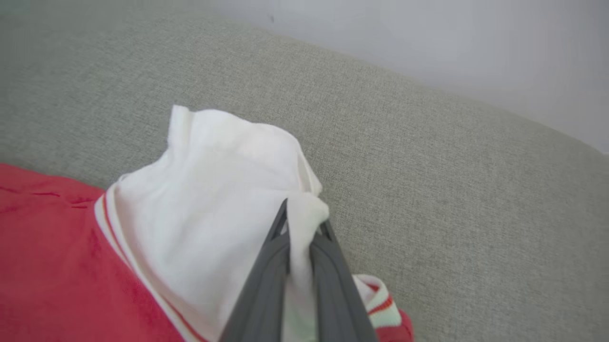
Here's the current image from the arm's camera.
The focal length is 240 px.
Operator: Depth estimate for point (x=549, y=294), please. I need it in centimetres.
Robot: It's roughly 15.3 cm from the lens.
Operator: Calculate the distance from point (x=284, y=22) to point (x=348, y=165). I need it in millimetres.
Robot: They're about 331 mm apart.
